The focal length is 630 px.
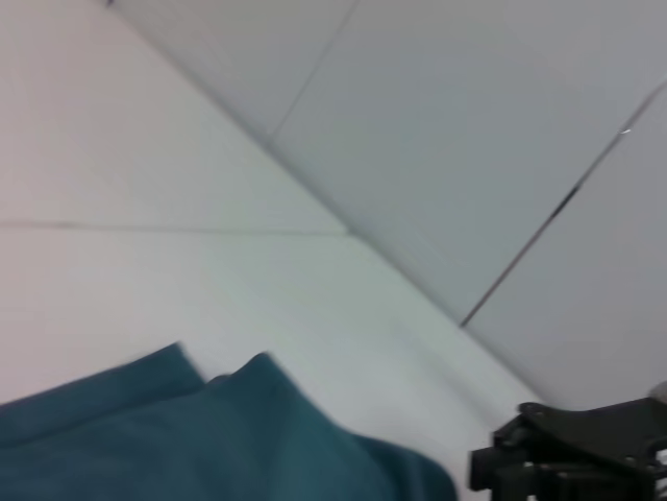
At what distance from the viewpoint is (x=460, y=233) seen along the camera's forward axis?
0.807 metres

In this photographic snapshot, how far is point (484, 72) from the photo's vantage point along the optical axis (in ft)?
2.576

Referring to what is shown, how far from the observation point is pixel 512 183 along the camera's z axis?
77.5 centimetres

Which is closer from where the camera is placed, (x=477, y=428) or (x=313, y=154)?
(x=477, y=428)

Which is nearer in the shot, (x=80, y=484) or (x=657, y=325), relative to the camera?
(x=80, y=484)

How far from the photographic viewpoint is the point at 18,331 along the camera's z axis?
334 millimetres

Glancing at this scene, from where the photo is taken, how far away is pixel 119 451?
0.269 metres

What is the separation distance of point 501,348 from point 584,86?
32.2 centimetres

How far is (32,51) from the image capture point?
681mm

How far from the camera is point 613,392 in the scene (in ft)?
2.401

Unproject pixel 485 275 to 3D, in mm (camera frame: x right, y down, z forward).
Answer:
(198, 25, 794)

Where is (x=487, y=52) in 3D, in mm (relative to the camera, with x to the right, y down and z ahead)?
(196, -248, 783)

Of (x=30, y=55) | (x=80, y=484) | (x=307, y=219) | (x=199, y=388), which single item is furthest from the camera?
(x=307, y=219)

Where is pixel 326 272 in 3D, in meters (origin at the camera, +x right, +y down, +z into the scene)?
(0.000, 0.019, 0.676)

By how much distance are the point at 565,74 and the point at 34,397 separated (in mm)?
667

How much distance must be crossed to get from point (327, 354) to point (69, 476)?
0.949 feet

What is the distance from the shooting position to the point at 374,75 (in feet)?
2.810

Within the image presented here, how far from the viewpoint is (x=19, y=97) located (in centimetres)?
57.0

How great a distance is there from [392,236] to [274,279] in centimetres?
30.6

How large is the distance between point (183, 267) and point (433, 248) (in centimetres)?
41.2

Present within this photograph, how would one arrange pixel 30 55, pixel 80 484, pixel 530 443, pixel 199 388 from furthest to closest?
1. pixel 30 55
2. pixel 199 388
3. pixel 530 443
4. pixel 80 484

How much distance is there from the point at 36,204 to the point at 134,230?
7.6cm

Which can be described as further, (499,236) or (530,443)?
(499,236)
